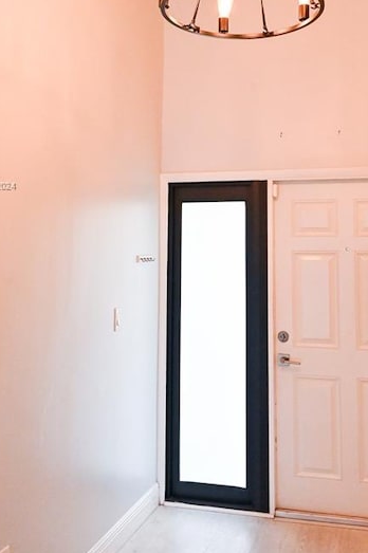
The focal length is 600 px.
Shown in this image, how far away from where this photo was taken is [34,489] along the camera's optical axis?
257 cm

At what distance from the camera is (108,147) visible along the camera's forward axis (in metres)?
3.11

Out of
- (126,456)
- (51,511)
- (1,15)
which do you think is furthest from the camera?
(126,456)

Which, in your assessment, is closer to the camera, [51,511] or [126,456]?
[51,511]

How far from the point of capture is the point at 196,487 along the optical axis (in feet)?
12.6

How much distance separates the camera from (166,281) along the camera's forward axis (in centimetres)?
383

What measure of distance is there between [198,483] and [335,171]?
2.05m

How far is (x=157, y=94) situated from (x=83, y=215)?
4.10ft

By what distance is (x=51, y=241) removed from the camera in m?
2.59

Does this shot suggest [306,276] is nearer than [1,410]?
No

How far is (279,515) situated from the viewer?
366 centimetres

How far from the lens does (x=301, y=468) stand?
145 inches

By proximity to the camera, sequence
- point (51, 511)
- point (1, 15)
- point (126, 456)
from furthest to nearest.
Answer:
1. point (126, 456)
2. point (51, 511)
3. point (1, 15)

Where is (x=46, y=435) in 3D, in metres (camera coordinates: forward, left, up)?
(2.63, 0.56, -0.64)

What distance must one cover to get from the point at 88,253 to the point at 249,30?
1838 millimetres

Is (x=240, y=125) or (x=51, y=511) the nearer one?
(x=51, y=511)

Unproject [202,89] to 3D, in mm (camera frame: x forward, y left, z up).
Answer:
(3719, -116, 1197)

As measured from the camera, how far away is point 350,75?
3420mm

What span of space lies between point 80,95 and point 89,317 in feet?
3.49

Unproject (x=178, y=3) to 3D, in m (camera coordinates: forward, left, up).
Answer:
(3.73, 0.04, 1.79)

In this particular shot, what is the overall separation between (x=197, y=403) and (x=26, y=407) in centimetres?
155

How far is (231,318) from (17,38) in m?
2.12

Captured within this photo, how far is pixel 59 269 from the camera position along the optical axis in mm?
2673
